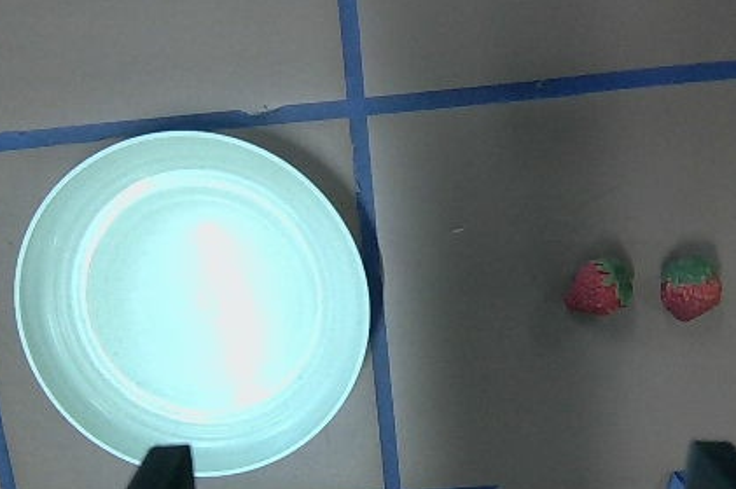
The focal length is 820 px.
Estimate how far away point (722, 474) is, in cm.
13.0
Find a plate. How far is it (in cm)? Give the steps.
Location: (193, 297)
Endpoints: (18, 266), (366, 337)
Span in pixels = sqrt((366 - 18)**2 + (337 - 266)**2) = 355 px
Actual span ~ 19.3 cm
Depth = focal length * actual span / span in pixels = 820 * 19.3 / 355 = 44.6 cm
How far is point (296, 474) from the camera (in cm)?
49.5
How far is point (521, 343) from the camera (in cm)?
47.1
